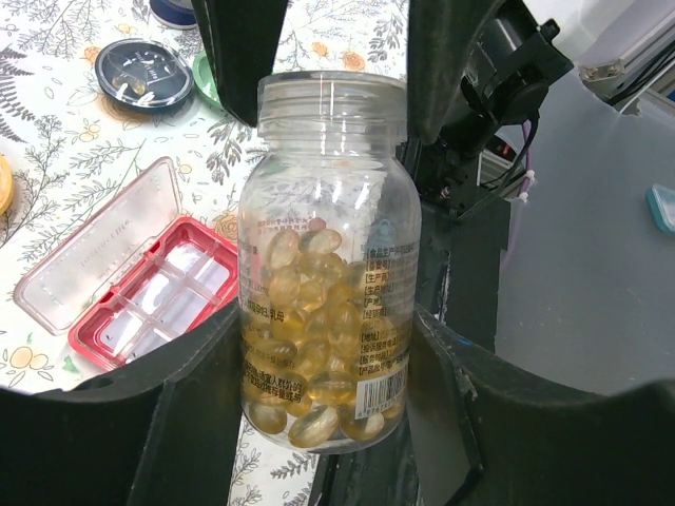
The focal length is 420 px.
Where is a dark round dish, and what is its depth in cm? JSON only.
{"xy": [141, 74], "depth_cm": 33.9}
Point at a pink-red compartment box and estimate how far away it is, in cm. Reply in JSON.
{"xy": [148, 289], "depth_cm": 28.3}
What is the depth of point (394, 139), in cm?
10.2
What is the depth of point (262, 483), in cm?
25.9
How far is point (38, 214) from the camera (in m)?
0.282
